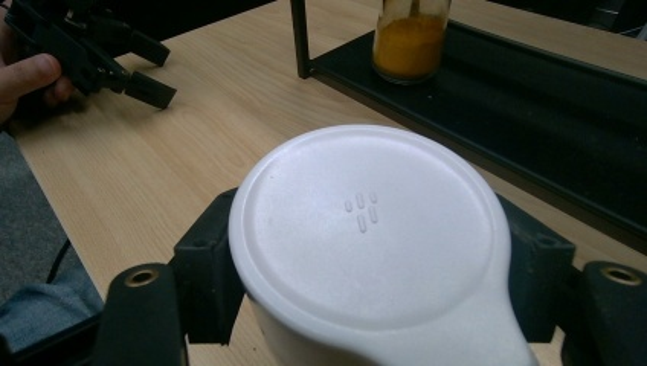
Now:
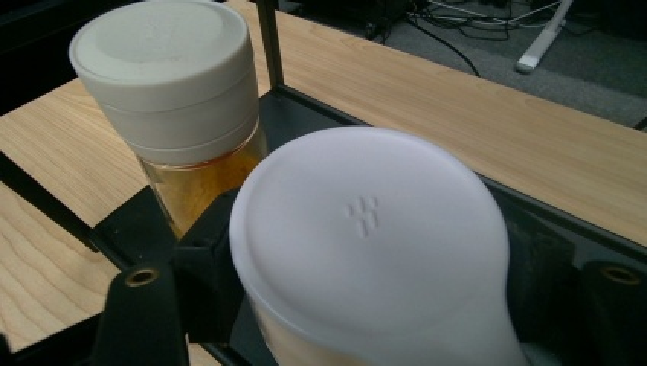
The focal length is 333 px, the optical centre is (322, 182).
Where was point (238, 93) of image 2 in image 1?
out of view
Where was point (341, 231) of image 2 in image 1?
moved
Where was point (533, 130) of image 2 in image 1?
[613, 50]
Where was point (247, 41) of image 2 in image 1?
out of view
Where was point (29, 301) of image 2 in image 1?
[271, 94]
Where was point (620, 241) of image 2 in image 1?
out of view
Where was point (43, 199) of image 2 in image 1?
[303, 22]
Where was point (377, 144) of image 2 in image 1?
moved
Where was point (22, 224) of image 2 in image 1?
[254, 65]
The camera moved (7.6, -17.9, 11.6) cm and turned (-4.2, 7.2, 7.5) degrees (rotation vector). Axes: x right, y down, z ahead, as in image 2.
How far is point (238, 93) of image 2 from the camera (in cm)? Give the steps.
Match in image 1: out of view, so can't triangulate
Estimated depth ≈ 11.2 cm
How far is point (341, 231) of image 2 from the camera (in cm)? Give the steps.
Match in image 1: it moved, so can't triangulate
Estimated depth ≈ 5.9 cm
